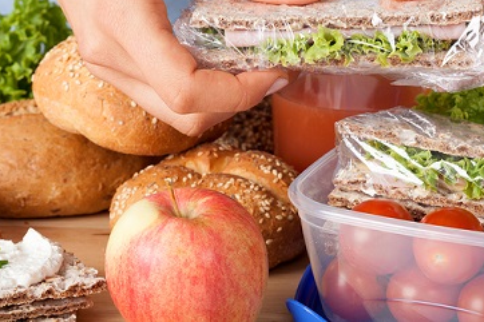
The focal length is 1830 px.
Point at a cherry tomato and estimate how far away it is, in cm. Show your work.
Pixel: (448, 251)
Edge pixels: (445, 283), (453, 207)
Span in pixels = sqrt((453 - 445)**2 + (283 - 207)**2) = 76 px
True span ~ 3.0 cm
Distance from the camera = focal length * true span / span in pixels = 1830 * 3.0 / 76 = 72.2 cm
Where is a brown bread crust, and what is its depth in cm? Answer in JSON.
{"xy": [342, 7], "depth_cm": 77.9}
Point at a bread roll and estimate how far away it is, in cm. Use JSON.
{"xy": [30, 162], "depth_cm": 86.0}
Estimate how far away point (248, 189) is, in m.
0.825
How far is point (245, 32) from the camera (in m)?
0.774
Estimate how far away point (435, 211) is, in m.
0.739
